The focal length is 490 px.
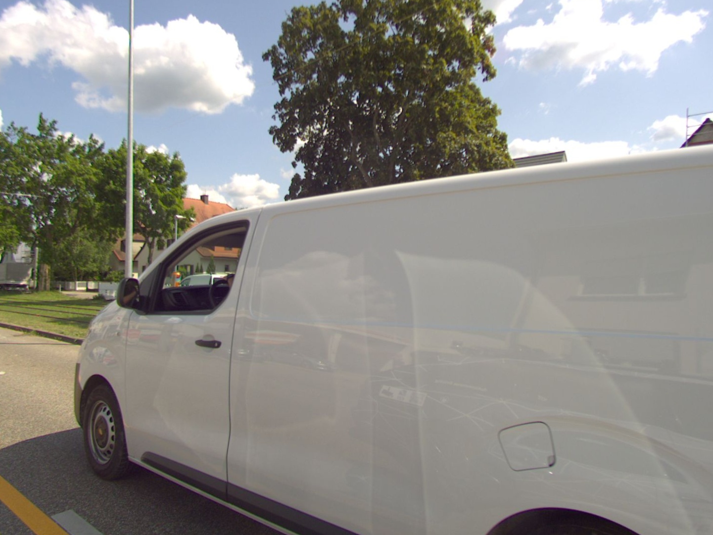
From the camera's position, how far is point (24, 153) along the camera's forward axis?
1466 inches

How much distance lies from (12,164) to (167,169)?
17936 mm

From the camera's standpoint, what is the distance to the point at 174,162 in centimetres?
3002

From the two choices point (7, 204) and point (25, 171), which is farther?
point (7, 204)

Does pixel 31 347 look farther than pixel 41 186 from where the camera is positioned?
No

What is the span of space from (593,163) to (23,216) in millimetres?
48433

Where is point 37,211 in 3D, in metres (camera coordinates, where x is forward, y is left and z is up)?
(38.34, 25.73, 4.43)

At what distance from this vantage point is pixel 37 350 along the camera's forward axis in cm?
1090

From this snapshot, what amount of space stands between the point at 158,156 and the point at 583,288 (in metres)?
30.6

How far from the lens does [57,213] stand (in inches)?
1475

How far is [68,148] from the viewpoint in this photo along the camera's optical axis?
41.0 m

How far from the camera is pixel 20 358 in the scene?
953 cm

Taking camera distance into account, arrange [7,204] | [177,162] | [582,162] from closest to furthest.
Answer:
[582,162], [177,162], [7,204]

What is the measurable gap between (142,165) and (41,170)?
45.7 ft

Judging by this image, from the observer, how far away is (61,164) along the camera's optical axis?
38074 millimetres

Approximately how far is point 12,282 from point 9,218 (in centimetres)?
654

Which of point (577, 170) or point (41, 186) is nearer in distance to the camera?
point (577, 170)

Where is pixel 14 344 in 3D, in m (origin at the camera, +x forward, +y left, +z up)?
(12.02, 8.63, -1.89)

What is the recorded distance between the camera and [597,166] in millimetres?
1716

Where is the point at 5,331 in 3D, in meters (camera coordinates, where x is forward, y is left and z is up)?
(14.58, 10.75, -1.90)

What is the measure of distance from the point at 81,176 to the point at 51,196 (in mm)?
8424

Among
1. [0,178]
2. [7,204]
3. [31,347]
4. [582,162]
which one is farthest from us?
[7,204]

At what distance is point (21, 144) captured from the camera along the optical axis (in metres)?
39.5
